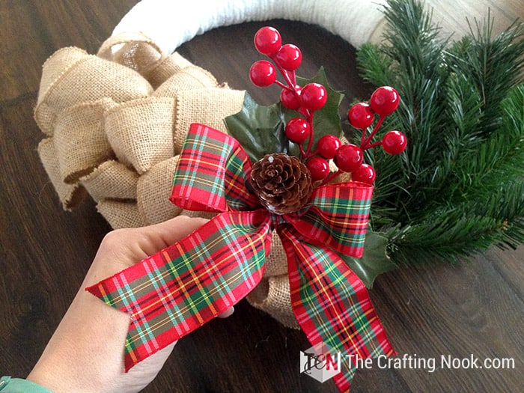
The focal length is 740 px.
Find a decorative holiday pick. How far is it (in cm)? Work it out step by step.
Pixel: (252, 225)
Endpoints: (126, 369), (381, 87)
Apparent span = sqrt((381 - 126)^2 + (369 - 87)^2) = 380 px
True span ≈ 19.8 cm
Depth = focal length * true span / apparent span = 740 * 19.8 / 380 = 38.6 cm
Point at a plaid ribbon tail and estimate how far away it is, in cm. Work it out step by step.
Pixel: (188, 281)
Endpoints: (125, 345), (270, 224)
Apparent span = sqrt((270 - 125)^2 + (345 - 224)^2) = 189 px
True span ≈ 9.9 cm
Depth = focal length * true span / apparent span = 740 * 9.9 / 189 = 38.8 cm
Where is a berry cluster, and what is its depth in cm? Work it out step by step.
Pixel: (315, 102)
Endpoints: (254, 40), (373, 170)
Apparent span = sqrt((373 - 254)^2 + (170 - 40)^2) = 176 px
True span ≈ 9.1 cm
Depth = focal length * true span / apparent span = 740 * 9.1 / 176 = 38.3 cm
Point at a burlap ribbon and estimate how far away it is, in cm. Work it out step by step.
Pixel: (135, 137)
Endpoints: (57, 52), (297, 326)
Apparent span = sqrt((297 - 57)^2 + (326 - 52)^2) = 364 px
True span ≈ 24.6 cm
Depth = focal length * true span / apparent span = 740 * 24.6 / 364 = 50.0 cm
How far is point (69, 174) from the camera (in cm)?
50.2
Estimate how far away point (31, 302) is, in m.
0.533
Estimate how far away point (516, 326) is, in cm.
49.8
